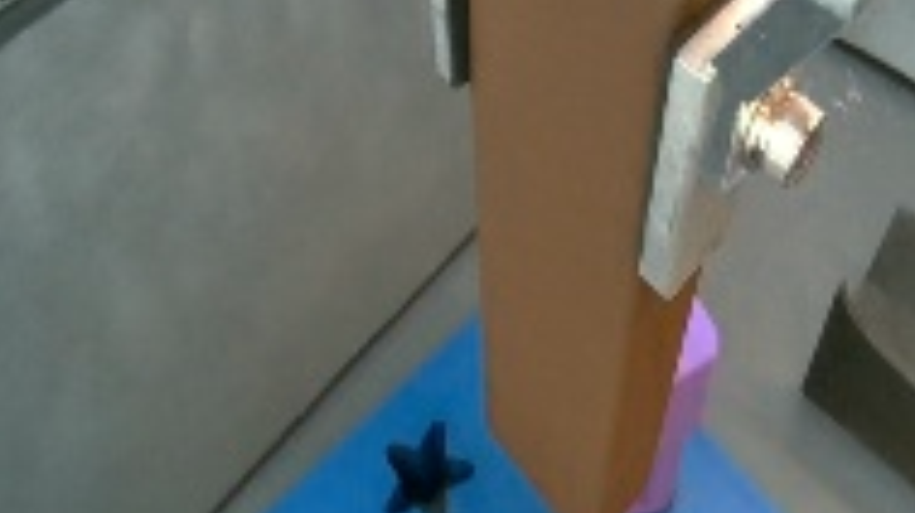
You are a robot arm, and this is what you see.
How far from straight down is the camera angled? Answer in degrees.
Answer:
40 deg
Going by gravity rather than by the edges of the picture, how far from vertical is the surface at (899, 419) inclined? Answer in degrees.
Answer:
1 deg
